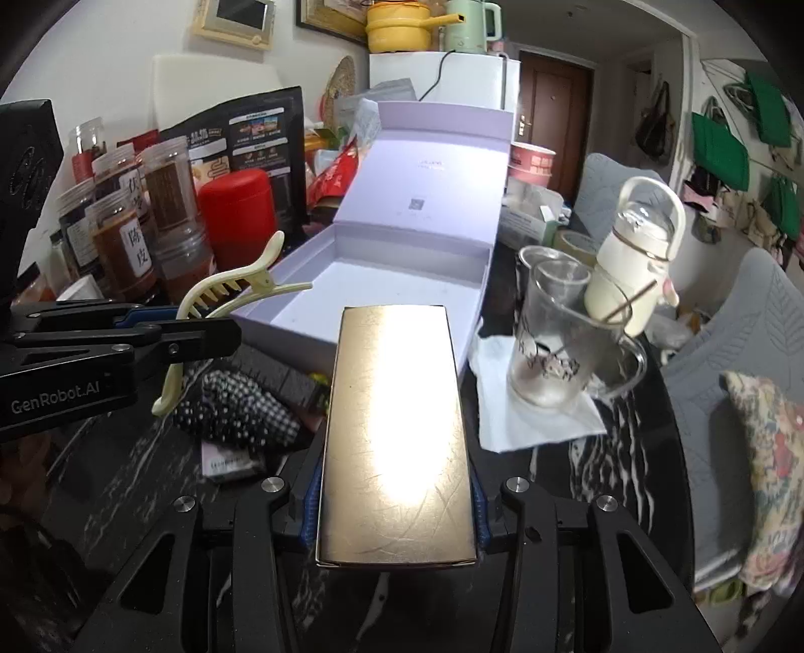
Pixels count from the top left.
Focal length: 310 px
Relative to the red canister at (x=235, y=202), is the gold box at (x=395, y=486) up or down in the image? Answer in JSON.
=> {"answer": "down"}
Based on the image, is the gold box at (x=395, y=486) less than 2 centimetres across? Answer in JSON.
=> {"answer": false}
Horizontal direction for moving the kettle at (x=634, y=254) to the gold box at (x=395, y=486)? (left/right)
Answer in JSON.
=> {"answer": "left"}
Look at the white napkin at (x=512, y=425): is the kettle at (x=634, y=254) to its left or its right in the photo? Answer in JSON.
=> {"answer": "right"}
If the white napkin at (x=512, y=425) stays put, which way does the red canister at (x=235, y=202) go to reach it, right or left? Answer in JSON.
=> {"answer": "right"}
For moving the gold box at (x=395, y=486) to the kettle at (x=634, y=254), state the direction in the image: up or down. Answer in JSON.
=> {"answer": "up"}
